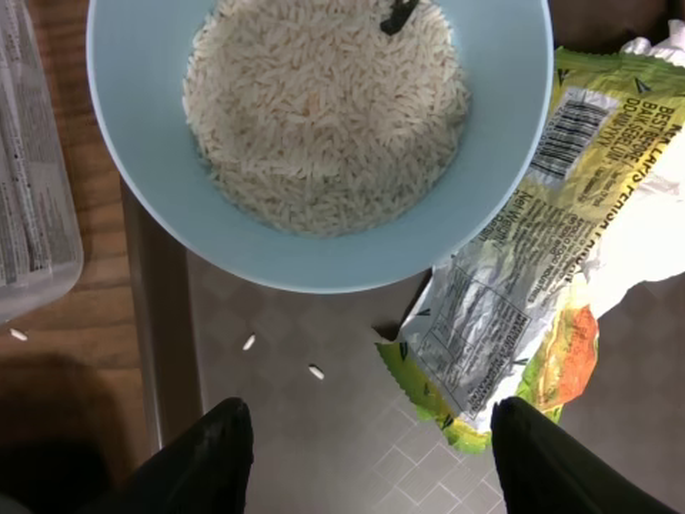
Between the spot at pixel (284, 293) and the spot at pixel (551, 226), the one that lies farther from the camera is the spot at pixel (284, 293).
Between the spot at pixel (316, 457) and the spot at pixel (226, 107), the one that lies farther from the camera is the spot at pixel (316, 457).
Looking through the camera, the spot at pixel (667, 437) is about 0.181 m away.
